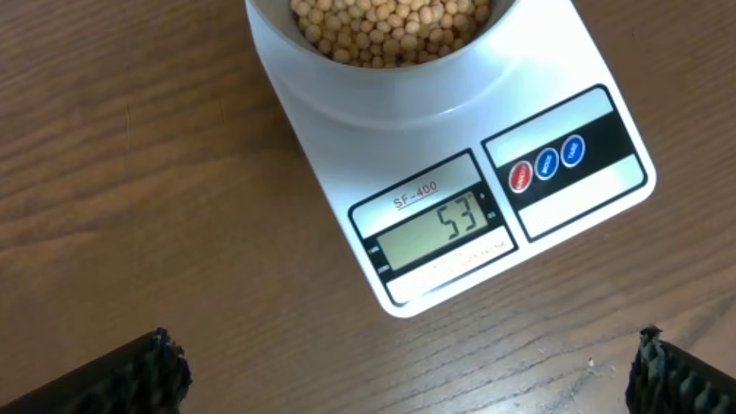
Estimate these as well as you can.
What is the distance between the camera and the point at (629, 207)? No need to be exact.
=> 22 centimetres
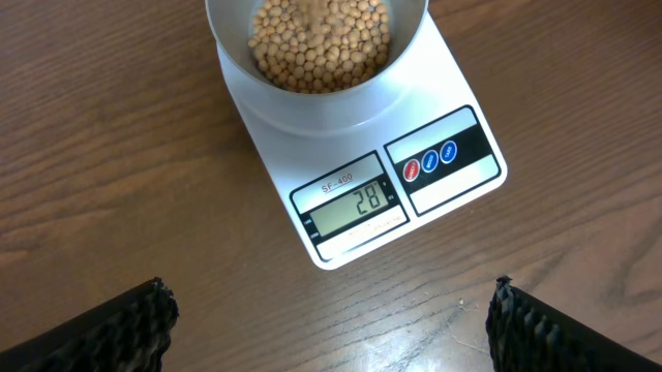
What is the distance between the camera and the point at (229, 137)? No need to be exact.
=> 26 centimetres
